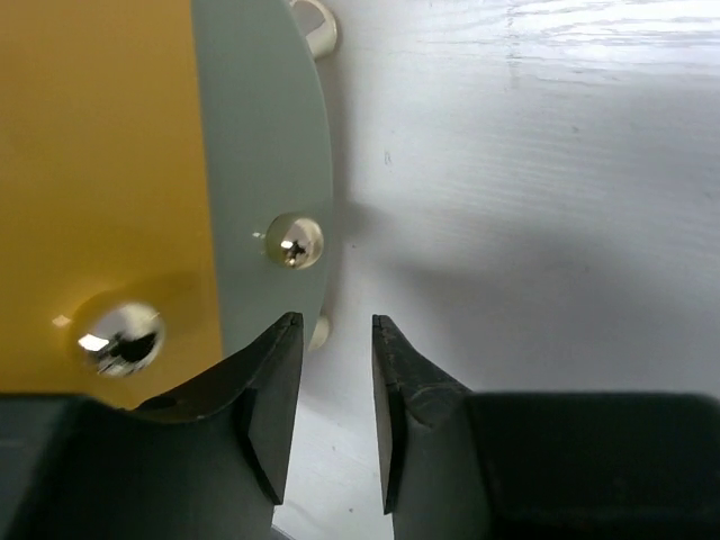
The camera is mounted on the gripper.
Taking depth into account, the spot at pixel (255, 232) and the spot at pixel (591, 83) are 0.134m apart.
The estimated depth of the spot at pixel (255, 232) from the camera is 0.168m.
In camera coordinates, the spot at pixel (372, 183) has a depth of 0.219m.
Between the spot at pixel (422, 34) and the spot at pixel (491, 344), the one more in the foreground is the spot at pixel (422, 34).
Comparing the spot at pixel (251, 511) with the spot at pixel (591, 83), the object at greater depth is the spot at pixel (591, 83).
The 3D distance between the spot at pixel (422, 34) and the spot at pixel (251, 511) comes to 0.181m.
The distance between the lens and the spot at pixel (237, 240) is 0.159m.
